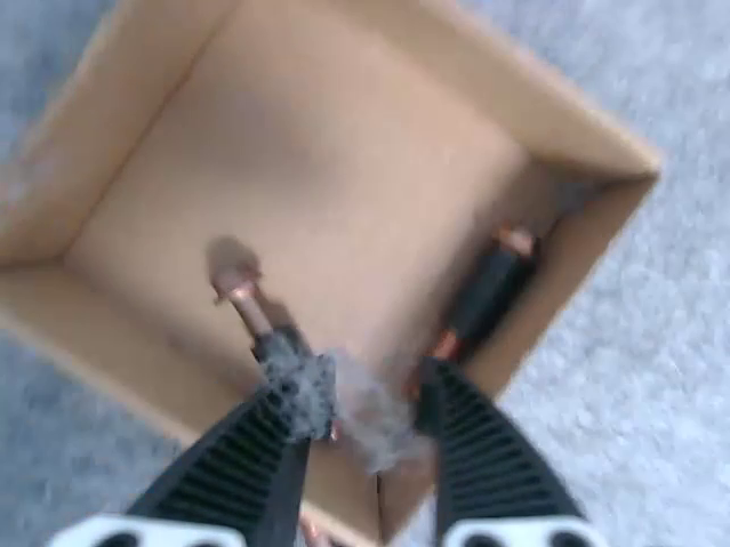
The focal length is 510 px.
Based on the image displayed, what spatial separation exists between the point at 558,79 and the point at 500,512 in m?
0.121

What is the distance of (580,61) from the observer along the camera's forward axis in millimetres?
197

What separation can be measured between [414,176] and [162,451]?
0.149 meters

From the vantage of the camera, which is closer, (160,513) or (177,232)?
(160,513)

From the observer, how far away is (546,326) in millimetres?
151

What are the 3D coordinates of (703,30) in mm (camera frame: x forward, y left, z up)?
(196, -131, 94)

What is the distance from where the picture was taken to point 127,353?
0.174 meters

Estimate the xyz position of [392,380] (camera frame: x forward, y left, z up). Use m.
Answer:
(0.204, -0.011, -0.043)

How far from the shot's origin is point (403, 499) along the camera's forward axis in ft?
0.550

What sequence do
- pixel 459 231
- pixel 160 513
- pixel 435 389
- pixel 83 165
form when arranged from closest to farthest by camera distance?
pixel 160 513 < pixel 435 389 < pixel 83 165 < pixel 459 231

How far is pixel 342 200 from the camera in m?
0.200

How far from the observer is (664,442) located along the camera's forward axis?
0.207m

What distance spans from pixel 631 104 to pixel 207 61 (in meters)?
0.163

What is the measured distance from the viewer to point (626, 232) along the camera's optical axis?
0.201 meters

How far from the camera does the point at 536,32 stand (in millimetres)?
197

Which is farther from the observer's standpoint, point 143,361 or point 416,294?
point 416,294

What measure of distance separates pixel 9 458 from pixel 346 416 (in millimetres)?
181

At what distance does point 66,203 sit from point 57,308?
1.44 inches

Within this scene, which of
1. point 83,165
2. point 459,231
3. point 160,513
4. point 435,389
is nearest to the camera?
point 160,513

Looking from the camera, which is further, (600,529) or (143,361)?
(600,529)

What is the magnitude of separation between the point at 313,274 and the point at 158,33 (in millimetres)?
96

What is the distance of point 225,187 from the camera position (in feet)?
0.656

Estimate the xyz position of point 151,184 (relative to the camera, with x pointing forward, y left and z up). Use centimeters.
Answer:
(19.9, 8.1, 3.4)
